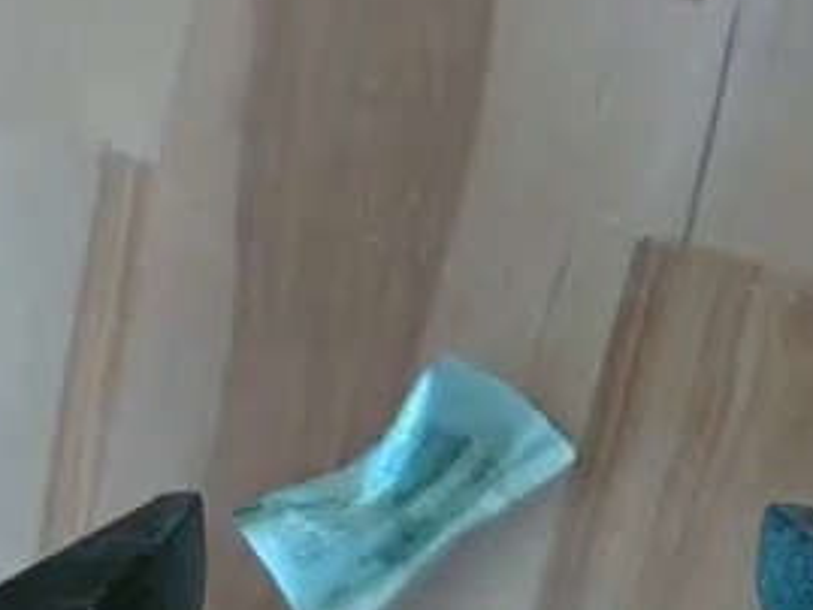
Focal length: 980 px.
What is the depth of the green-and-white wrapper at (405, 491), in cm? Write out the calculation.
Real span ≈ 5.9 cm
Edges: (279, 586), (526, 402)
Span in pixels = √((526 − 279)² + (586 − 402)²) = 308 px
Depth = focal length × real span / span in pixels = 980 × 5.9 / 308 = 18.8 cm
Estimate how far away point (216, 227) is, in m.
0.183
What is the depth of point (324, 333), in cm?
18.2
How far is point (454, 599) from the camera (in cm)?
18.6
